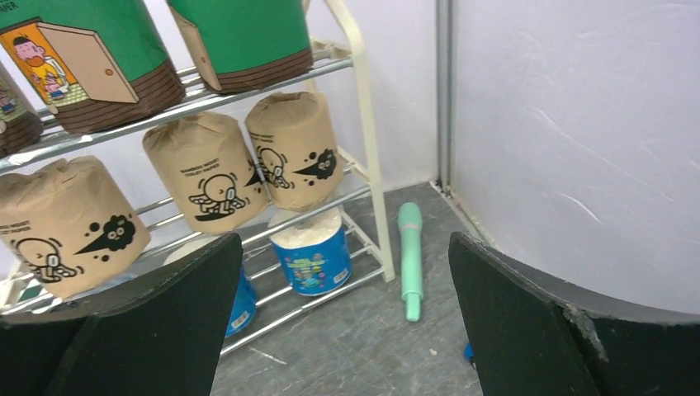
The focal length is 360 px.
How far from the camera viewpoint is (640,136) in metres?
0.318

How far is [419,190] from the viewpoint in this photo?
2.483 ft

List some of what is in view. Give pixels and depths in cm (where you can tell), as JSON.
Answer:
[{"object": "blue-wrapped roll", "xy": [312, 256], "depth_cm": 49.1}, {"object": "blue toy", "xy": [468, 353]}]

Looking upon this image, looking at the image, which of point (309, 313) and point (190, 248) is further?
point (309, 313)

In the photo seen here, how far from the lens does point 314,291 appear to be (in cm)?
53.2

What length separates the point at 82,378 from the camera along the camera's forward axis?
61 millimetres

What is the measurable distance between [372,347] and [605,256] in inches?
11.96

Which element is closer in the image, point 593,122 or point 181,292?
point 181,292

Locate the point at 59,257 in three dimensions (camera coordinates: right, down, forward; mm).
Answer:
(-279, 56, 341)

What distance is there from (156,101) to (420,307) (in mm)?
427

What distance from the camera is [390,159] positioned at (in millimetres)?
760

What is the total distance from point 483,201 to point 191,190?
500mm

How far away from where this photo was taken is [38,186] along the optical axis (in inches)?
12.94

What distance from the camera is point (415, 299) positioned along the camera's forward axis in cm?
51.0

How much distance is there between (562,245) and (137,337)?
0.505 m

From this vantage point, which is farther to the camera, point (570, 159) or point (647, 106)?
point (570, 159)

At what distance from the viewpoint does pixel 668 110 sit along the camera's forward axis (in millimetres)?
289

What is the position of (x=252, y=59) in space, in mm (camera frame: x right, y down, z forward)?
(-81, -118, 299)
